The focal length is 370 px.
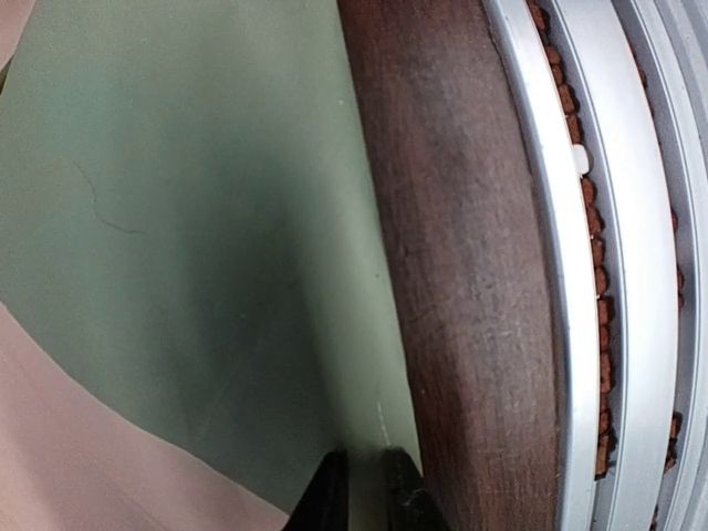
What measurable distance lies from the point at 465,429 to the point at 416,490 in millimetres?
26

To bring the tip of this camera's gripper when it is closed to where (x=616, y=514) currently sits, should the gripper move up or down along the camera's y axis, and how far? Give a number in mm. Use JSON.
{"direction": "down", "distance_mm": 31}

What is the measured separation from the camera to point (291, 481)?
0.097m

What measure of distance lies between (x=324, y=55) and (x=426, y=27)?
2.7 cm

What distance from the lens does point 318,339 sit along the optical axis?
8.9 centimetres

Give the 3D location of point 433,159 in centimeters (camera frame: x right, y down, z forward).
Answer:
(1.6, -2.7, 8.3)

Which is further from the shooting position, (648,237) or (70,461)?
(70,461)

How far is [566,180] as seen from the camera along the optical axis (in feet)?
0.263

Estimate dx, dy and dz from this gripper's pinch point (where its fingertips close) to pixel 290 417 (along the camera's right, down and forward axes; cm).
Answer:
(-2.0, -1.5, 0.0)

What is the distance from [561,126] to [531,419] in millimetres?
77

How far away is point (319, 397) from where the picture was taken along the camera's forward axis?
0.301 feet

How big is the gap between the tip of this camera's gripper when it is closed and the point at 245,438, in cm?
3.5

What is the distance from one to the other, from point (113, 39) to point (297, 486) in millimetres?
145

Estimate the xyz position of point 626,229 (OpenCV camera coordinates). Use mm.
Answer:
(69, -12, 80)

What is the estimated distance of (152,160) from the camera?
8.5 cm

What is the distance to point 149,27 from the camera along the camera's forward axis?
79 mm

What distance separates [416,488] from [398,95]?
0.294 ft

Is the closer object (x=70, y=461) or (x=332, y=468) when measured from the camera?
(x=332, y=468)

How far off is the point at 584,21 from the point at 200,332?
13.5 cm

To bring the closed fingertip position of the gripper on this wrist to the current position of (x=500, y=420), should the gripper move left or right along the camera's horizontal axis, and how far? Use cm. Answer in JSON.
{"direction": "right", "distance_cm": 3.6}

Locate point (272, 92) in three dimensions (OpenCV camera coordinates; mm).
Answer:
(-22, -44, 81)

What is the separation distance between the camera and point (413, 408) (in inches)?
3.56

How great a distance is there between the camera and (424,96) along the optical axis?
0.081m

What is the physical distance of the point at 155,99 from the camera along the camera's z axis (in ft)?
0.268

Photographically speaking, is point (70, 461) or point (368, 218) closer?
point (368, 218)
